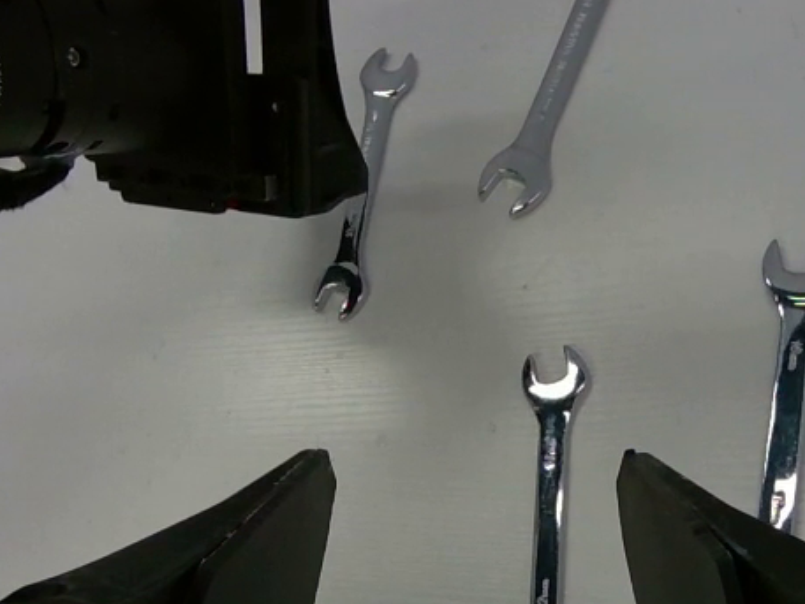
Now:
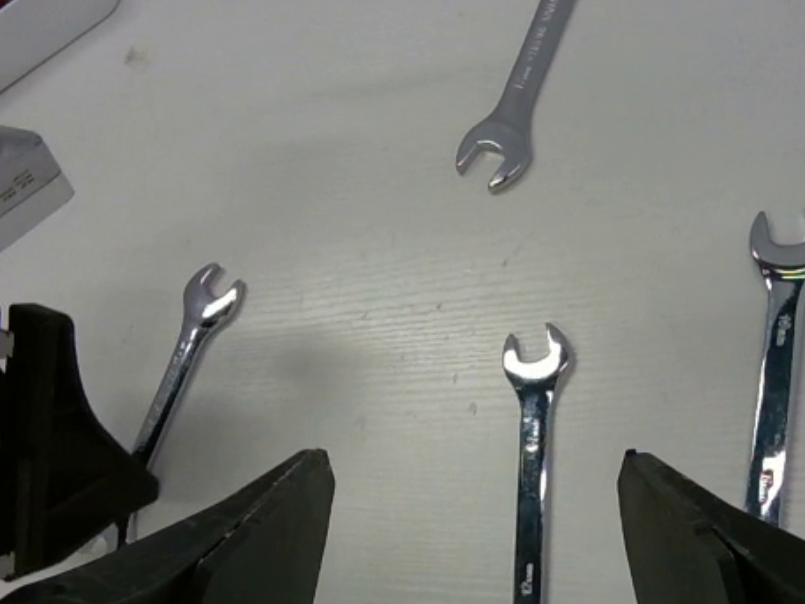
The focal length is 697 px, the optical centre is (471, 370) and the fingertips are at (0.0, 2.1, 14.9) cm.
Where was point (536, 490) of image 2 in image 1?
[553, 508]
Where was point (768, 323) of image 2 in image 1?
[781, 348]
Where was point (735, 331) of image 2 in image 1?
[748, 355]
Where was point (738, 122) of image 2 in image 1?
[753, 152]
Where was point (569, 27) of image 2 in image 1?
[589, 60]
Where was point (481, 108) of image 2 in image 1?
[503, 137]
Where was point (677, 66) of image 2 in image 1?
[693, 98]
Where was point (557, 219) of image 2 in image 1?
[576, 244]
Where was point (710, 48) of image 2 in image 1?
[726, 81]
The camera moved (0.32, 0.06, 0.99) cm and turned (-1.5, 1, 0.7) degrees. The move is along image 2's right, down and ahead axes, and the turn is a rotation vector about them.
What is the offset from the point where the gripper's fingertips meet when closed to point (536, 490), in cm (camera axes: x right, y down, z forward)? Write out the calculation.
Match in image 1: (553, 508)
Lens distortion: small
Without the rotation = (553, 508) rotated by (1.5, -1, -0.7) degrees = (542, 488)
Disparity in x = 542 − 536 = 6 px, too small to triangulate
Estimated depth ≈ 28.0 cm
Right of the camera = (x − centre x) × depth / focal length = (536 − 471) × 28.0 / 697 = 2.6 cm
Down from the camera = (y − centre y) × depth / focal length = (490 − 370) × 28.0 / 697 = 4.8 cm
Offset = (right, down, depth) − fingertips = (2.6, 4.8, 28.0) − (0.0, 2.1, 14.9) = (2.6, 2.7, 13.1) cm
Would the fingertips close on that exact spot? no
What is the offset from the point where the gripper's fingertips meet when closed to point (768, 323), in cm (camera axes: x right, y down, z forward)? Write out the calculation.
Match in image 1: (781, 348)
Lens distortion: small
Without the rotation = (781, 348) rotated by (1.5, -1, -0.7) degrees = (767, 326)
Disparity in y = 326 − 323 = 3 px, too small to triangulate
Estimated depth ≈ 27.3 cm
Right of the camera ≈ 11.8 cm
Down from the camera ≈ -1.9 cm
Offset = (right, down, depth) − fingertips = (11.8, -1.9, 27.3) − (0.0, 2.1, 14.9) = (11.8, -4.0, 12.4) cm
Would the fingertips close on that exact spot? no
